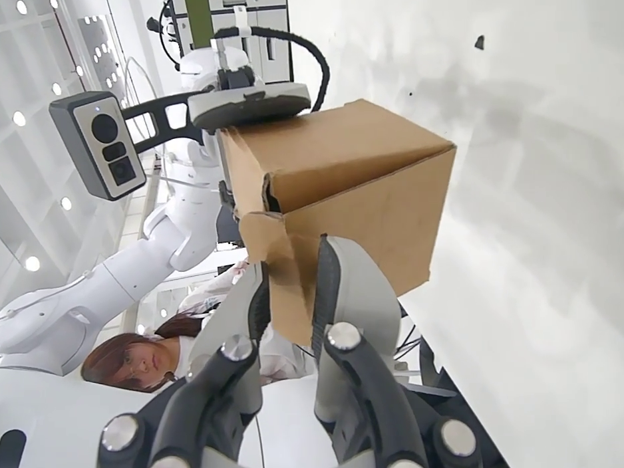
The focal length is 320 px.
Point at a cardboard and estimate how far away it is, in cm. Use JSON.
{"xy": [356, 173], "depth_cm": 12.9}
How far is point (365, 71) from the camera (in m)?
0.326
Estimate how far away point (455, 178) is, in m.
0.234
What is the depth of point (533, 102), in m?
0.156
